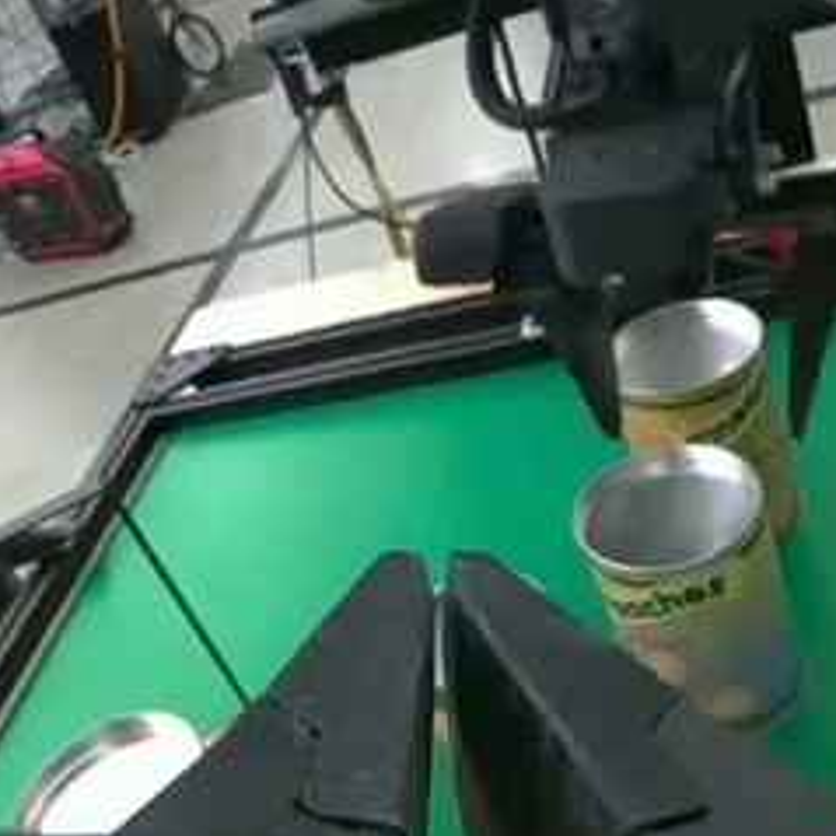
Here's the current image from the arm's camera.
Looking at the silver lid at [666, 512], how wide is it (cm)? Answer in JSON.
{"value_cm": 4}
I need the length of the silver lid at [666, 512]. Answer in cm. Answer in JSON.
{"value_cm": 7}
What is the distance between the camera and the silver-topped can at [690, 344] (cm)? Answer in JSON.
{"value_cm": 48}
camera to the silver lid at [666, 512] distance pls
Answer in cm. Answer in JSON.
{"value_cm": 42}
